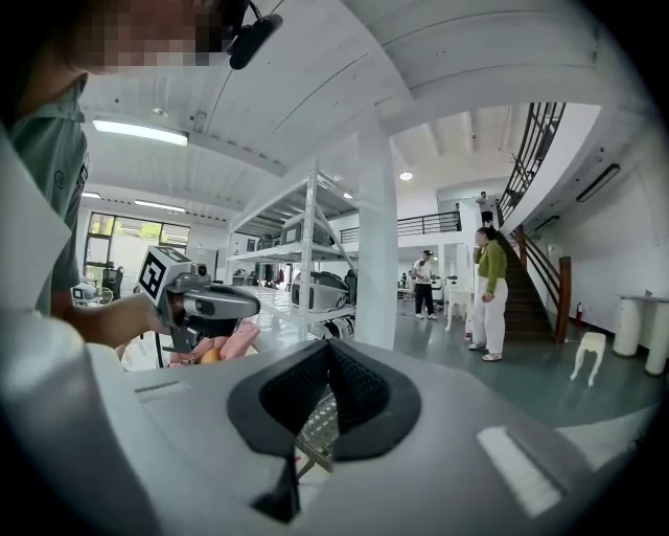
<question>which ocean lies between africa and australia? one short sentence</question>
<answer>the indian ocean lies between africa and australia.</answer>
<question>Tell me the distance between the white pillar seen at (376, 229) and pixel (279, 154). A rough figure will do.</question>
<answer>6 feet.</answer>
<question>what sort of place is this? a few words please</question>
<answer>a big indoor workspace with an upper level</answer>
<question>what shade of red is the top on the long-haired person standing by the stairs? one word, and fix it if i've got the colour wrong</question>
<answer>green</answer>
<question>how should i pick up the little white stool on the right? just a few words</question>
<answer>grip under the seat edges, keep it level</answer>
